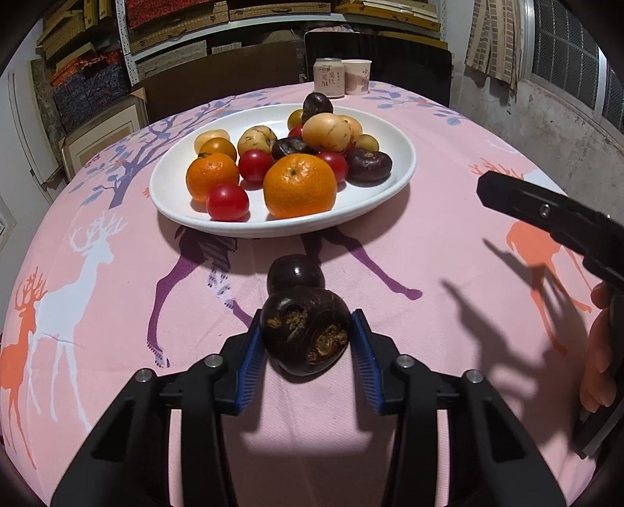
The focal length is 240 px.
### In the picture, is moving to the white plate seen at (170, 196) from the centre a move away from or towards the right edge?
Away from

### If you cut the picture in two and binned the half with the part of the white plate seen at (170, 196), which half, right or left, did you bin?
Left

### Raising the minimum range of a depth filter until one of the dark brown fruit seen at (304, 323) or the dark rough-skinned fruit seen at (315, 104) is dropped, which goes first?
The dark brown fruit

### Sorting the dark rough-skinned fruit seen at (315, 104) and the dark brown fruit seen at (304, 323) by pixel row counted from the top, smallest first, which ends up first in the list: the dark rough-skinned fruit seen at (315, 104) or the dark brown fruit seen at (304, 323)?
The dark rough-skinned fruit

